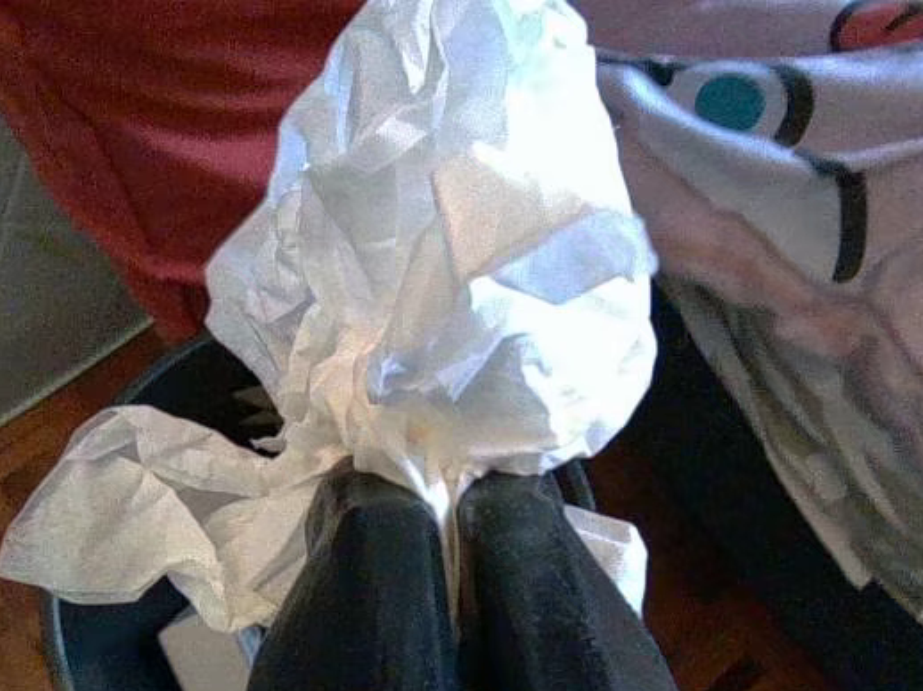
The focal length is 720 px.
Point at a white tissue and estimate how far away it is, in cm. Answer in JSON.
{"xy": [430, 292], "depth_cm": 8.0}
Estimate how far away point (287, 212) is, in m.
0.106
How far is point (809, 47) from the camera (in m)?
0.294
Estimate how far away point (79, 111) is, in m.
0.302
